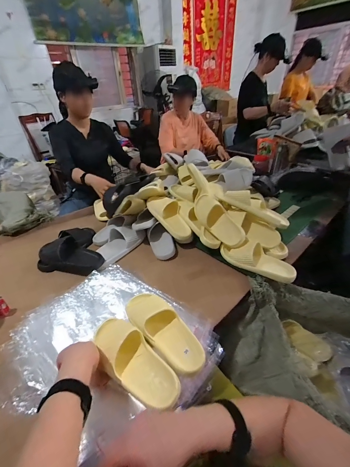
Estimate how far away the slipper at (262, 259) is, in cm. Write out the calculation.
Opposite edges: (221, 245), (296, 272)
Physical span parallel to the image plane ~ 28.0 cm
Span in the image = sqrt((296 - 221)**2 + (272 - 245)**2) = 80 px
Focal length ~ 210 px
Distance from the camera = focal length * physical span / span in the image = 210 * 28.0 / 80 = 73.5 cm
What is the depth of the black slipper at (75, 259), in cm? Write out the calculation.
Opposite edges: (38, 253), (104, 260)
Physical span parallel to the image plane ~ 24.2 cm
Span in the image = sqrt((104 - 38)**2 + (260 - 253)**2) = 66 px
Distance from the camera = focal length * physical span / span in the image = 210 * 24.2 / 66 = 77.0 cm
